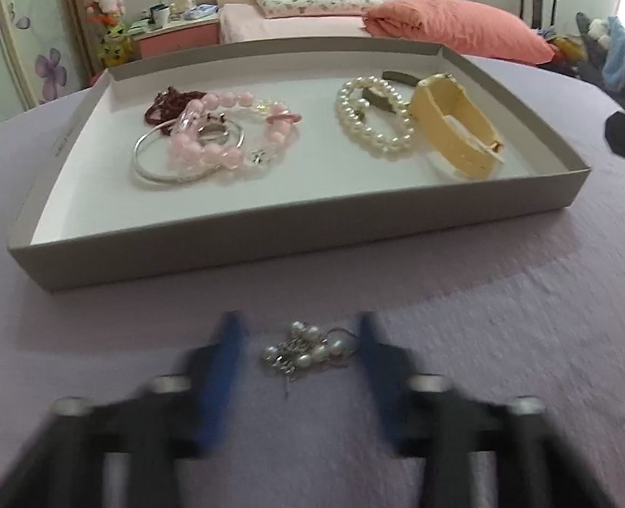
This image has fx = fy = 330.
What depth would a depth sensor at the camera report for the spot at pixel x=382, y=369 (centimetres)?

8.9

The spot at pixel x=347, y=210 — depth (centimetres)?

13.0

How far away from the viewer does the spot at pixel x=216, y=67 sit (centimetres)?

25.1

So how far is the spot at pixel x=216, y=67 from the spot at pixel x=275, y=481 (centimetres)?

29.6

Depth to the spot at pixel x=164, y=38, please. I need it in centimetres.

137.4

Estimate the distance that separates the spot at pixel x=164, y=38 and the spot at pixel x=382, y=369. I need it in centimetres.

191.7

